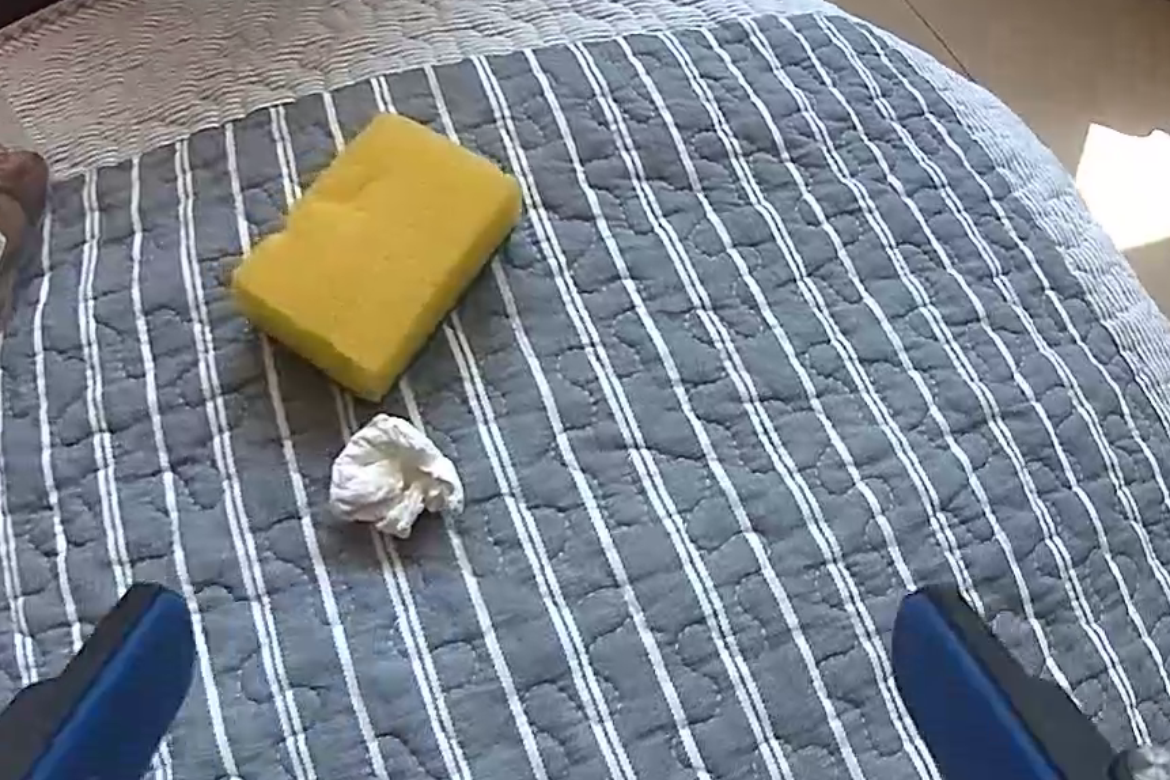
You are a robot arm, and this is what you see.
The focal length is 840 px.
**Question:** Which would hide a smaller part of the camera image when carried close to the lens, the crumpled tissue or the yellow sponge?
**Answer:** the crumpled tissue

**Question:** If you moved each item into the custom-cut foam slot meant for the other, which would refuse to go in, the crumpled tissue or the yellow sponge?
**Answer:** the yellow sponge

